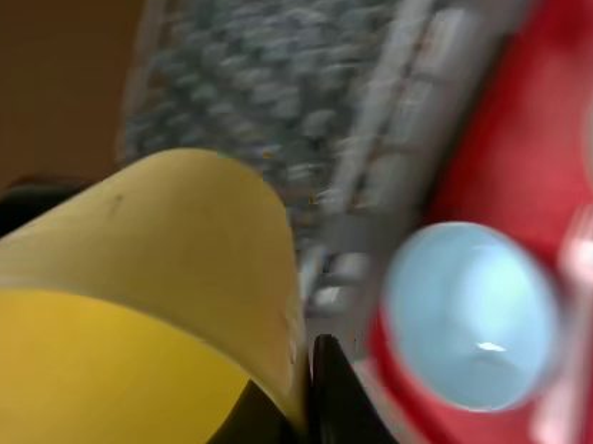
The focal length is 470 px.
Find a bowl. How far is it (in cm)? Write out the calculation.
Pixel: (469, 303)
Edges: (383, 316), (559, 316)
Span in pixels = 559 - 383 = 176 px
Physical span ≈ 11.6 cm
Depth = focal length · physical span / span in pixels = 470 · 11.6 / 176 = 31.0 cm
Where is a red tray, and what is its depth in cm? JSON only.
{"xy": [513, 187], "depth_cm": 32.3}
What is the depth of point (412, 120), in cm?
32.3
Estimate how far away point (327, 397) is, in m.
0.066
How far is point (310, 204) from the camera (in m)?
0.474
